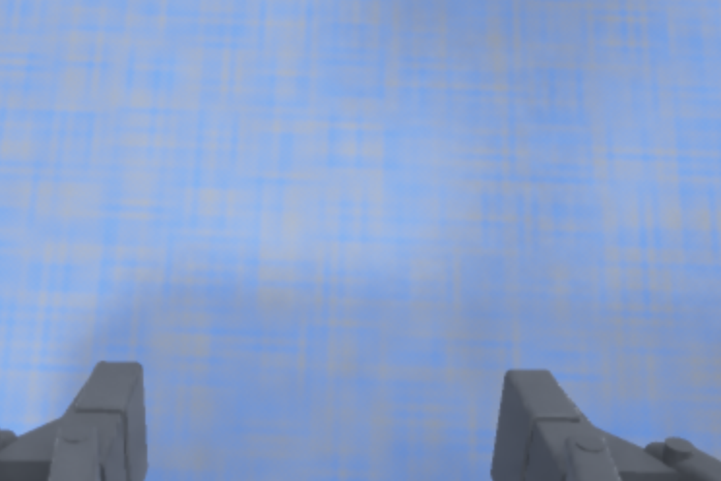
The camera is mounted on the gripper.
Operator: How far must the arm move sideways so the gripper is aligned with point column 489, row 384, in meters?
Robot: right 0.04 m
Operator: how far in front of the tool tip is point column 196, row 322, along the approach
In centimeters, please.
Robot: 3 cm
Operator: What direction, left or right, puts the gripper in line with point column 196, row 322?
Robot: left
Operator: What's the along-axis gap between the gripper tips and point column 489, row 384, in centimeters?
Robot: 2 cm
